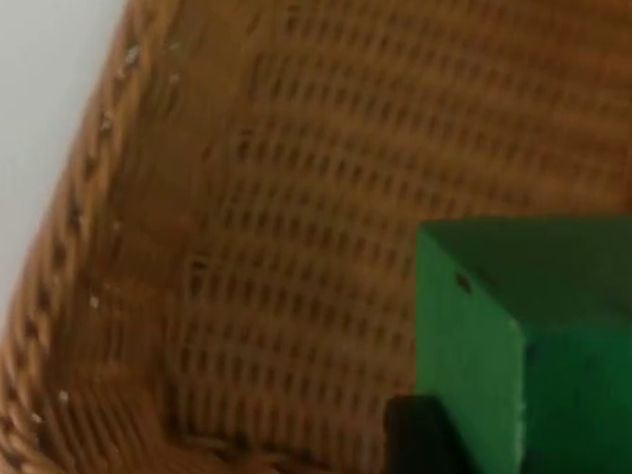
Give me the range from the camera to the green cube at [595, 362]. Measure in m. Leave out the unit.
0.081
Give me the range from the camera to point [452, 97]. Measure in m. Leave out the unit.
0.287
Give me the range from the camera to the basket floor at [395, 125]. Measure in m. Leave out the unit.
0.285
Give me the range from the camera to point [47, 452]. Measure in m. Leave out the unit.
0.208
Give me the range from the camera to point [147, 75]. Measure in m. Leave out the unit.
0.229
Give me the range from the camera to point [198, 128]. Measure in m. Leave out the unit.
0.261
